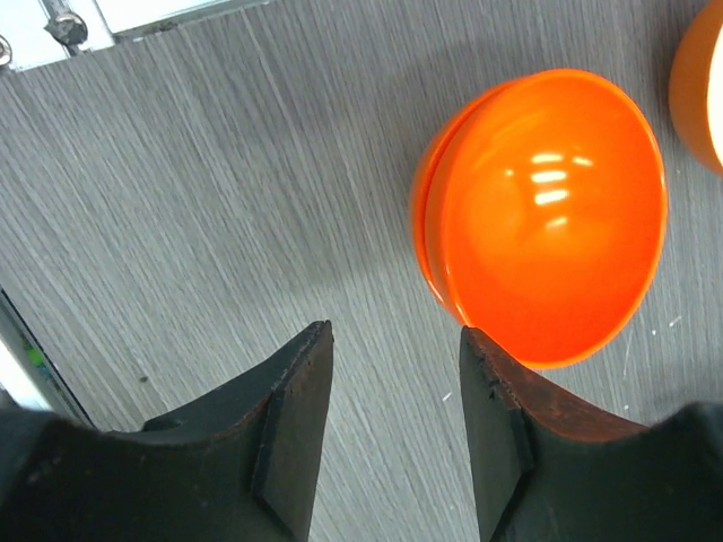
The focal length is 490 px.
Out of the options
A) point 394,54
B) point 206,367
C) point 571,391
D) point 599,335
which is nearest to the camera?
point 599,335

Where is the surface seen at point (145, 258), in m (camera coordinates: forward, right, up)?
(0.226, -0.096, 0.006)

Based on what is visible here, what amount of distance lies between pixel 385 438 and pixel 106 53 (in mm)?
231

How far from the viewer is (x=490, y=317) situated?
0.204m

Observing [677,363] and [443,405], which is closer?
[443,405]

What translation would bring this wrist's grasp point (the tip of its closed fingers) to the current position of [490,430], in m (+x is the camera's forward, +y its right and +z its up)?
(-0.059, 0.014, -0.011)

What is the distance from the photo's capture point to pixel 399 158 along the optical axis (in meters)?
0.239

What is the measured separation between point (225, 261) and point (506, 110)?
0.141 m

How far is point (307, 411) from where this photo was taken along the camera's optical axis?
108 millimetres

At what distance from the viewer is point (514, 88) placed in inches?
6.90

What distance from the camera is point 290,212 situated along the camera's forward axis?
235 mm

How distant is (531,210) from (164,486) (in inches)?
7.94

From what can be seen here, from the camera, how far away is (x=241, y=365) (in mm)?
250

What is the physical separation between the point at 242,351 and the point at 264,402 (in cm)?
17.0

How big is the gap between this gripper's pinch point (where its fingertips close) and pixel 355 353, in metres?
0.117

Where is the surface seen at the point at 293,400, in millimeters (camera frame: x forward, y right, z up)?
(94, -13, -25)

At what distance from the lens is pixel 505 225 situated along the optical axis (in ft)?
0.726

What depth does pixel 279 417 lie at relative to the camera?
0.274 feet

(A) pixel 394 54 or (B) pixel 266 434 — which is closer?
(B) pixel 266 434

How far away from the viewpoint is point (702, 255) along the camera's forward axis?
11.78 inches

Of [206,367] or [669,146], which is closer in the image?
[206,367]

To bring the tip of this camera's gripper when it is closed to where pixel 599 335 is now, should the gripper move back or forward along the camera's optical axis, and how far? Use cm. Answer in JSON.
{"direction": "forward", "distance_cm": 5.2}

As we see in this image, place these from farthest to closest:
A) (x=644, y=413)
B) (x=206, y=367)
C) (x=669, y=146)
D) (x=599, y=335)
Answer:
(x=644, y=413)
(x=669, y=146)
(x=206, y=367)
(x=599, y=335)

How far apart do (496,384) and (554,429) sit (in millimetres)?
29

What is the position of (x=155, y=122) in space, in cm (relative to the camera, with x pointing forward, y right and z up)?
(21.2, -8.6, 6.2)

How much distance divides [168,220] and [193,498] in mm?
186

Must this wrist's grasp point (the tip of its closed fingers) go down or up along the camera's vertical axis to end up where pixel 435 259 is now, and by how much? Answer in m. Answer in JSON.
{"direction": "up", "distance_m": 0.023}
